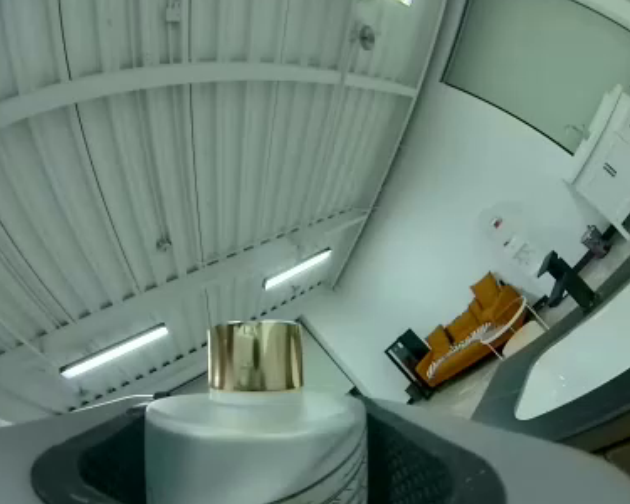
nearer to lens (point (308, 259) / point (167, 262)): point (167, 262)
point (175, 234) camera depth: 6.6 ft
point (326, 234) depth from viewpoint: 11.8 ft
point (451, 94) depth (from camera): 9.2 ft
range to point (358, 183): 12.3 ft
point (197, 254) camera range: 7.8 ft
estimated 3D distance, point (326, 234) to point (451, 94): 7.9 ft
